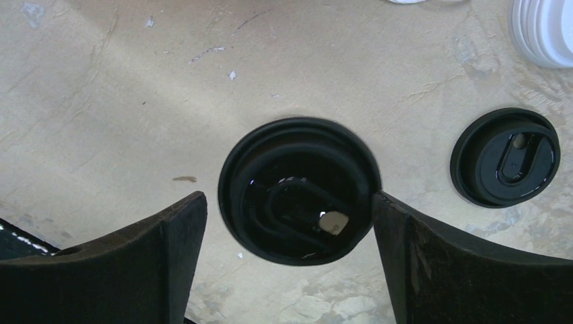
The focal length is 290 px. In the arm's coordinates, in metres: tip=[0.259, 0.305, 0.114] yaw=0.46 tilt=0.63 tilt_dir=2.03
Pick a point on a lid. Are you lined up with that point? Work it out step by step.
Lid: at (504, 163)
Spot straight below the gripper: (289, 161)
Gap right in the image ≈ 0.178 m
Gap up in the image ≈ -0.006 m
Image right, in the arm's axes = (cos(yaw), sin(yaw)) = (cos(0.46), sin(0.46)) = (0.896, 0.444)
Image up, in the arm's axes = (-sin(yaw), cos(yaw)) = (-0.444, 0.896)
Move = gap right × image right + gap up × image up = 0.178 × (0.896, 0.444) + (-0.006) × (-0.444, 0.896) = (0.162, 0.074) m
Target = tip + move = (0.259, 0.305) + (0.162, 0.074) = (0.421, 0.379) m
Distance to move = √(0.162² + 0.074²) = 0.178 m
Lined up (within 0.02 m)? 0.178 ≥ 0.02, so no
